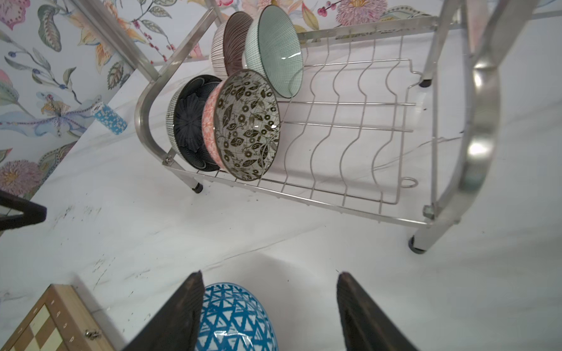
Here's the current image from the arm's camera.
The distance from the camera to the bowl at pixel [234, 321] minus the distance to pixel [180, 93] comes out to -54 mm.
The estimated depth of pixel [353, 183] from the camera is 284 mm.
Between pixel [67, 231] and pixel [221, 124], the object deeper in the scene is pixel [67, 231].
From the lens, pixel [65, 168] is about 496 mm away.
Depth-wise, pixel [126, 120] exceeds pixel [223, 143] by 258 mm.
